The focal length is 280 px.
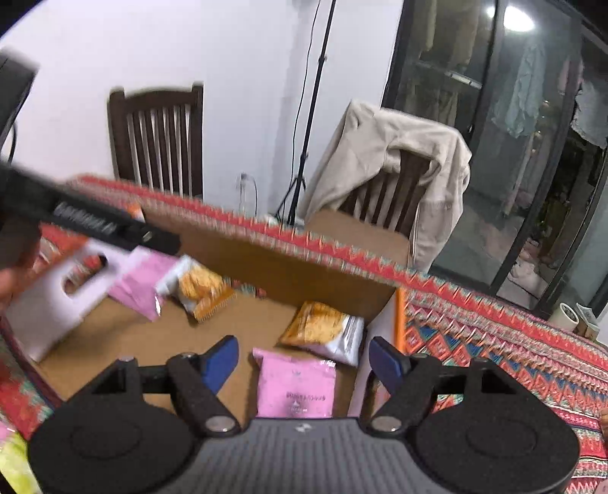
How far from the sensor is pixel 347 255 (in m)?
0.422

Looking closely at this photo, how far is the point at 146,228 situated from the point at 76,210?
2.10 inches

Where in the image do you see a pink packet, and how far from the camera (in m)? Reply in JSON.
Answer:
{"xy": [294, 387], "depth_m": 0.212}

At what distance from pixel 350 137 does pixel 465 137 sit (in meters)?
0.986

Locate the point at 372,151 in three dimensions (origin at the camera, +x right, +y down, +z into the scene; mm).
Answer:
(242, -439, 919)

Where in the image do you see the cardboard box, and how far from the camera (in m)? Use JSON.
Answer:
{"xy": [288, 274], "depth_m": 0.290}

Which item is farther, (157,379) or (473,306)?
(473,306)

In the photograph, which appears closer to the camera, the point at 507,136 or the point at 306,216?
the point at 306,216

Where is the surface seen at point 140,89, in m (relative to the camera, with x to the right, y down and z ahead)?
(-0.509, -0.572, 0.623)

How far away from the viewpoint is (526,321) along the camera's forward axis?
36.0 centimetres

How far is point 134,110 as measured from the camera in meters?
0.610

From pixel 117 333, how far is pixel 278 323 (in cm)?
17.0

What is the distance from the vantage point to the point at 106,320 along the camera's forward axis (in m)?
0.243

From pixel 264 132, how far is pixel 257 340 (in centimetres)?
151.8

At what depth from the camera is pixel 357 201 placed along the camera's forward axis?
106.0cm

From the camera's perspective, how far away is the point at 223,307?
0.960ft

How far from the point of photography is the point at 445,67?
1.235m

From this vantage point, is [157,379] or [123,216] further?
[123,216]

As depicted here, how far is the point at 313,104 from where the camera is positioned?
4.190 ft
